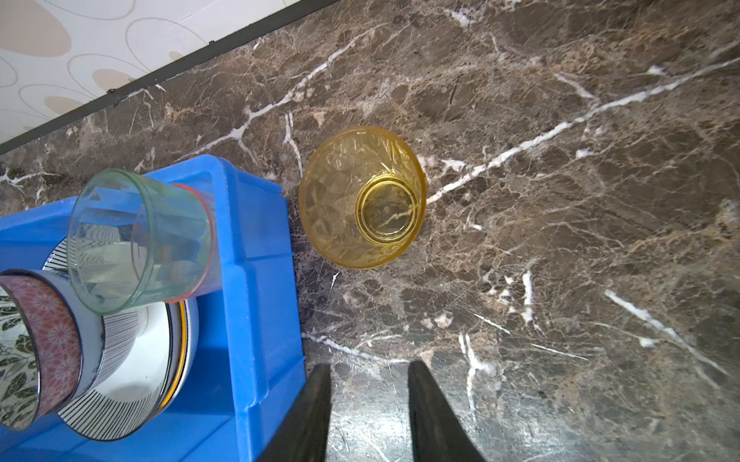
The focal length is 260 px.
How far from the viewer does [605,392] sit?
199mm

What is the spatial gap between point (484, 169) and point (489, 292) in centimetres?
9.9

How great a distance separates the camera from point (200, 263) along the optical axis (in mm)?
177

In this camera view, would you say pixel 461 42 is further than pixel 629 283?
Yes

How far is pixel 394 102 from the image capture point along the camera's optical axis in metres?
0.250

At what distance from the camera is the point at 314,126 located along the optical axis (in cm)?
27.3

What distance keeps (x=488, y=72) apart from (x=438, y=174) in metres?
0.091

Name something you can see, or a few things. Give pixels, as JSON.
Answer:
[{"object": "yellow tumbler", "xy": [363, 197]}]

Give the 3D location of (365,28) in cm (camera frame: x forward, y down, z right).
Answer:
(26.0, -18.8, -0.5)

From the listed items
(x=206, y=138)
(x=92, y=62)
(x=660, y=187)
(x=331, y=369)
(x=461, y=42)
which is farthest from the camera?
(x=92, y=62)

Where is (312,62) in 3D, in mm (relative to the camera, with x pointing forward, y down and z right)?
(276, -166, -61)

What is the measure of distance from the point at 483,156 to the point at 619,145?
97 mm

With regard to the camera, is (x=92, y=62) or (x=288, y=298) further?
(x=92, y=62)

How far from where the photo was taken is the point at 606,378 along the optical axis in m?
0.199

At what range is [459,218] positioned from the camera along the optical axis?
0.231 meters

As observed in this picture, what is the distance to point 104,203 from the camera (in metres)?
0.170

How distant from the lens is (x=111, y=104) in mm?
376

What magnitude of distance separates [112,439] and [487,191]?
419 mm
